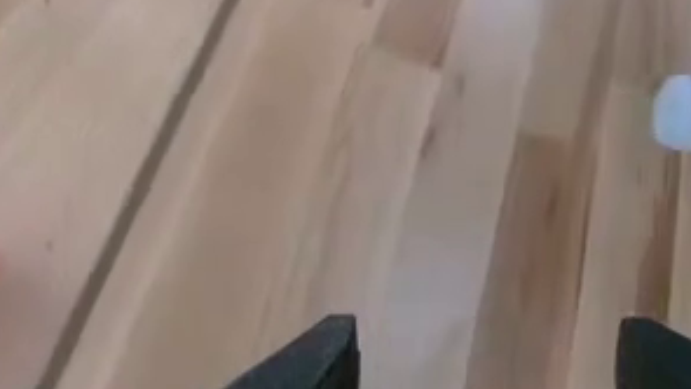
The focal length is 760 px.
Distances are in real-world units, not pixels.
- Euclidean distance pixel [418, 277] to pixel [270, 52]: 13.1 cm
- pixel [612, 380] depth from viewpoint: 32.0 cm
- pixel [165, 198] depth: 33.4 cm
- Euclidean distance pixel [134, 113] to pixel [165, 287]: 14.9 cm
